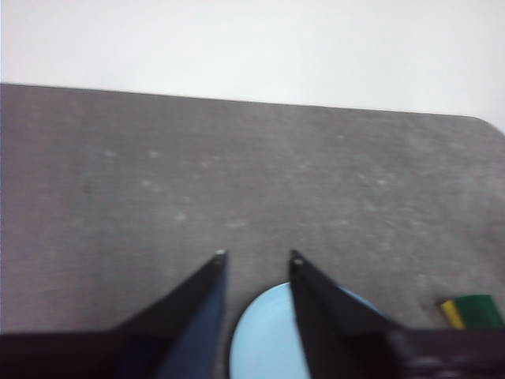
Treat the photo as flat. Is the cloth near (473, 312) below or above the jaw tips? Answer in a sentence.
The cloth near (473, 312) appears below the jaw tips in the photo.

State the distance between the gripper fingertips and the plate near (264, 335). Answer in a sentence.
From the end effector fingertips to the plate near (264, 335) it is 28.6 centimeters.

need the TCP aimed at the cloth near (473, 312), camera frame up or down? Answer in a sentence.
To be aimed dead at the cloth near (473, 312), I should move in my camera view down.

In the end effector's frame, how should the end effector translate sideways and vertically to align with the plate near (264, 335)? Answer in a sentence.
In the end effector's frame, pointing the fingers straight at the plate near (264, 335) calls for a shift of 0.7 centimeters to the right and 21.1 centimeters down.

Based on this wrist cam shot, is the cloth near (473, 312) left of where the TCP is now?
No.

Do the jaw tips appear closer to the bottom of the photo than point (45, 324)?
No.

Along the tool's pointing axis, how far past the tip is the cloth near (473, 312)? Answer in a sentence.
The approach-axis offset between the TCP and the cloth near (473, 312) is 25.4 centimeters.

